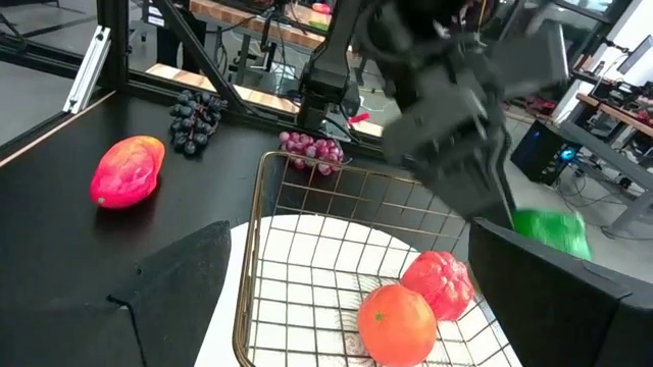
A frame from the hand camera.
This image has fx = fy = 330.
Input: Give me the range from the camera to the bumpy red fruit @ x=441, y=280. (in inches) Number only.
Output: 13.6
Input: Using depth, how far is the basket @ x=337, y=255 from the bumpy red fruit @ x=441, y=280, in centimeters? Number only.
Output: 12.6
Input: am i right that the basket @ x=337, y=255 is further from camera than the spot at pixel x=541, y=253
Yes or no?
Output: Yes
